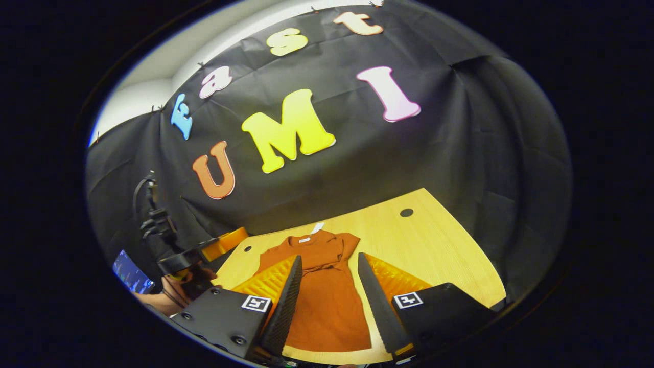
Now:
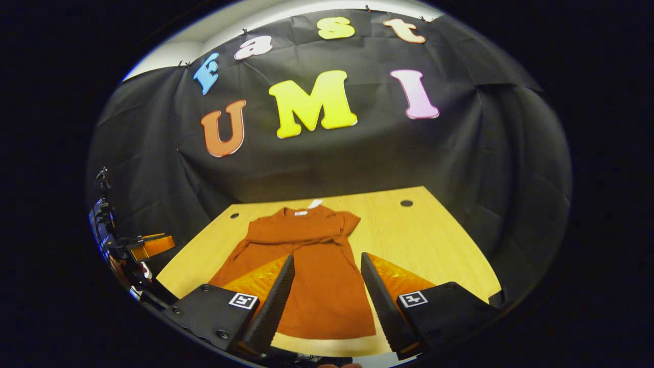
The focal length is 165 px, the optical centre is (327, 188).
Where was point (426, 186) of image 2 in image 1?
[427, 188]
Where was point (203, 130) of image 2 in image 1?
[197, 175]
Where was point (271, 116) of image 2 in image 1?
[253, 152]
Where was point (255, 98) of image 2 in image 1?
[232, 136]
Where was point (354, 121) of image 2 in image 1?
[333, 141]
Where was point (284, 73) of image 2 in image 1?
[251, 104]
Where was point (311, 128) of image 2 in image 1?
[293, 157]
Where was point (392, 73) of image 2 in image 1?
[359, 76]
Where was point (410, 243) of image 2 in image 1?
[409, 259]
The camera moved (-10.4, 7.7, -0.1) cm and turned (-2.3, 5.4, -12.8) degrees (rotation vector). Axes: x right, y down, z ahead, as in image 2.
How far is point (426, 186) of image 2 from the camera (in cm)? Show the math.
Match in image 1: (427, 188)
Lens distortion: too large to triangulate
Depth by eye ≈ 75.2 cm
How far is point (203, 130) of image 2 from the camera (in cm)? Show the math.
Match in image 1: (197, 175)
Lens distortion: too large to triangulate
Depth by eye ≈ 69.6 cm
